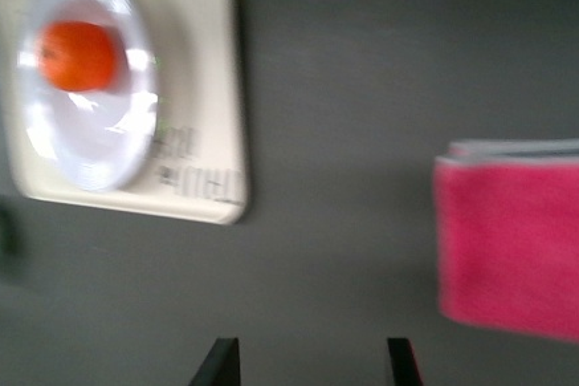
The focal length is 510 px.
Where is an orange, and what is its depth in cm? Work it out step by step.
Pixel: (74, 51)
Endpoints: (76, 21), (76, 90)
Span in pixels = 90 − 21 = 69 px
True span ≈ 6.4 cm
Distance = focal length × true span ÷ span in pixels = 510 × 6.4 ÷ 69 = 47.3 cm
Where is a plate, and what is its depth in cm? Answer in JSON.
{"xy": [96, 133], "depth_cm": 55.2}
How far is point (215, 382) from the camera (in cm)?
13.9
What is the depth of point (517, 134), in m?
0.322
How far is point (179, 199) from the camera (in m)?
0.497
